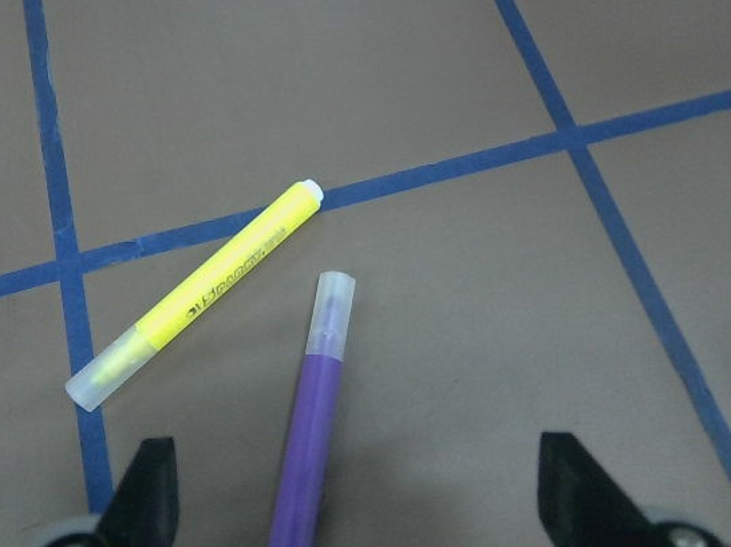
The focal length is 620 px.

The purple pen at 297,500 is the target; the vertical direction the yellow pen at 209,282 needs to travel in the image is down.
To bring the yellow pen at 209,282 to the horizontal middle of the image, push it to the right.
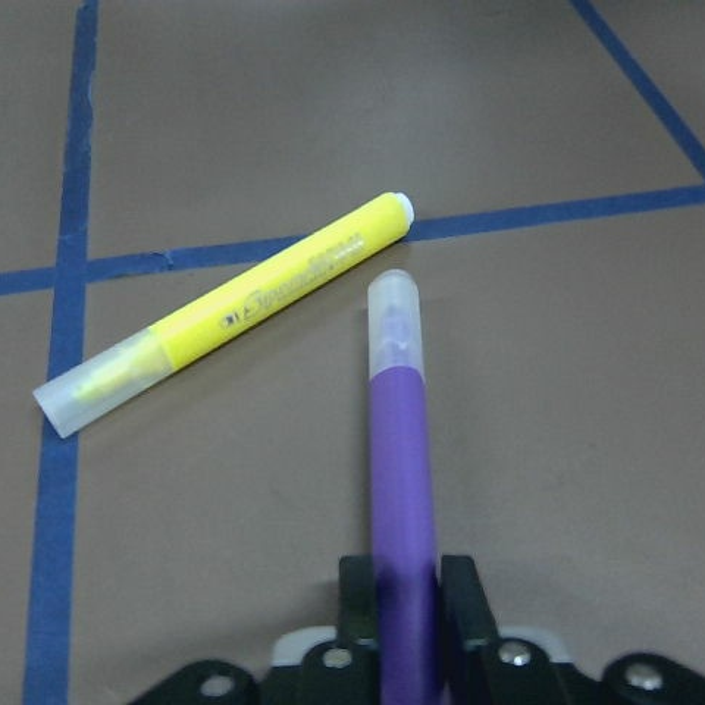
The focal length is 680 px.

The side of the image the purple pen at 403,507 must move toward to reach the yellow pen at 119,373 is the left.
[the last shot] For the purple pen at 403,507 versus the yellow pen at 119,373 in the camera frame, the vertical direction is down.
